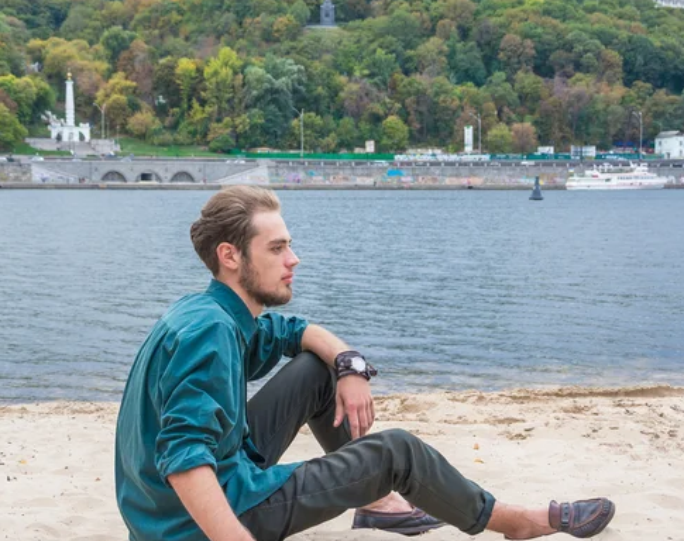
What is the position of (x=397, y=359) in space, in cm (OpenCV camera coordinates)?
(68, 110, 1289)

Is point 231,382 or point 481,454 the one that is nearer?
point 231,382

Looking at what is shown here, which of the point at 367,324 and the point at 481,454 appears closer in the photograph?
the point at 481,454

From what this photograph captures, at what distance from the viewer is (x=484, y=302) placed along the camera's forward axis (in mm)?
19746

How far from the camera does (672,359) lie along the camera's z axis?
43.0ft

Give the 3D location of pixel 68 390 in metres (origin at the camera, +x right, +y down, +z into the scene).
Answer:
(-2.81, 1.24, 10.80)

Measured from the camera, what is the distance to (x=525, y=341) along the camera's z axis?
1447cm

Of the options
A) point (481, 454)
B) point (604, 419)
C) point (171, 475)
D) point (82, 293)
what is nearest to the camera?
point (171, 475)

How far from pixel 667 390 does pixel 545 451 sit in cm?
388

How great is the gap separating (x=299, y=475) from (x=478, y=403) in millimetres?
5284

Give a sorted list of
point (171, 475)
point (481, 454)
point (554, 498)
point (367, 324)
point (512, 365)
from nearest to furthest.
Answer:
point (171, 475), point (554, 498), point (481, 454), point (512, 365), point (367, 324)

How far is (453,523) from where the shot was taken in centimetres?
377

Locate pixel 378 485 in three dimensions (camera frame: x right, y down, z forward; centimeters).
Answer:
(13, 76, 369)

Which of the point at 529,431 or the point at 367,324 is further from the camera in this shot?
the point at 367,324

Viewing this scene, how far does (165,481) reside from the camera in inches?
135

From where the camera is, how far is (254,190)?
3666 millimetres

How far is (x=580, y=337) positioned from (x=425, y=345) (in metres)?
2.47

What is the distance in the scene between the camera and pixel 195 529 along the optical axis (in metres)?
3.60

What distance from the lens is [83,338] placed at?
14.5 m

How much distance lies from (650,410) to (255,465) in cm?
457

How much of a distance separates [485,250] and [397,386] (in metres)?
22.9

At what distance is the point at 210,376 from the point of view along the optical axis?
130 inches

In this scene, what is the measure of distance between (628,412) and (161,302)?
42.6 feet
